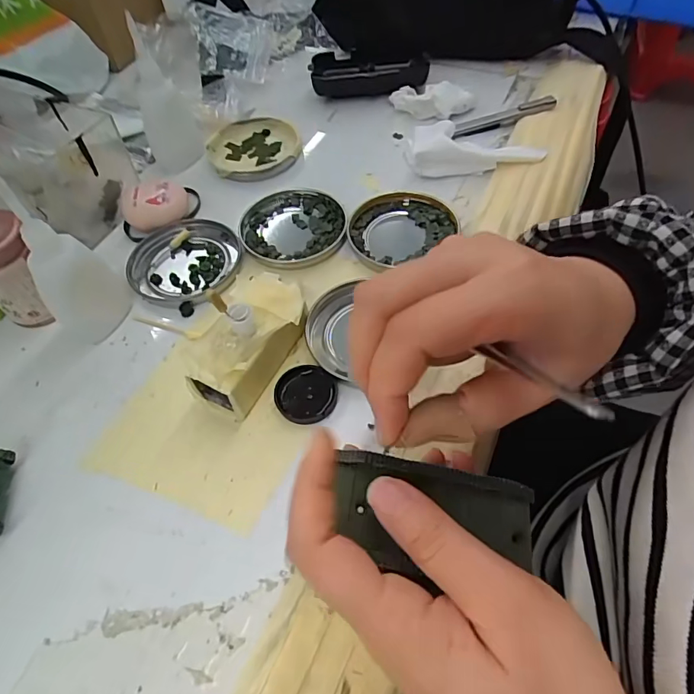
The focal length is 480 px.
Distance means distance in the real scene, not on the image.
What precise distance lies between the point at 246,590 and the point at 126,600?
0.06 m

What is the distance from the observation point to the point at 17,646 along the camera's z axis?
0.22 m

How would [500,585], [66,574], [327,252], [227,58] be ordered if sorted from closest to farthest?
[500,585]
[66,574]
[327,252]
[227,58]

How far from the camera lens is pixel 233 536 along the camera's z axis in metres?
0.24

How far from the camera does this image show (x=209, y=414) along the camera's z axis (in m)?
0.28

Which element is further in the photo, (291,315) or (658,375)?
(291,315)

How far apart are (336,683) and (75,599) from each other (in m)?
0.13

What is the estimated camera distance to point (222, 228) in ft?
1.18

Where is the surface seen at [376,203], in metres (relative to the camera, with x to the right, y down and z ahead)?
(0.023, -0.111, 0.367)

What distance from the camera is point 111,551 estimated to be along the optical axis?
0.24m

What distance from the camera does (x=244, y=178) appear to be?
40.2 cm

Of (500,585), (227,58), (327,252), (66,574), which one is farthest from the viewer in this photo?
(227,58)

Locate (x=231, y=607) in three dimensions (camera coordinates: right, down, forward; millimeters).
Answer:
(-54, 120, 220)

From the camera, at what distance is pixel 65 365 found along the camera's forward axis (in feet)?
0.99

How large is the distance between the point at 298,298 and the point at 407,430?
13.2 centimetres

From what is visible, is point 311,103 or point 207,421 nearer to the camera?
point 207,421

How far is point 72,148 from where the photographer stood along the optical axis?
323 mm

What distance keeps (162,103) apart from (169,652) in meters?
0.39

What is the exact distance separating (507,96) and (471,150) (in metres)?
0.12

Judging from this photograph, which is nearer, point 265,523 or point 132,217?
point 265,523

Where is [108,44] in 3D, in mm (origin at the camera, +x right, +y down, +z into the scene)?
(-257, -326, 514)

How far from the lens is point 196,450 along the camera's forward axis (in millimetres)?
266

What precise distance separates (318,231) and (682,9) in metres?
0.48
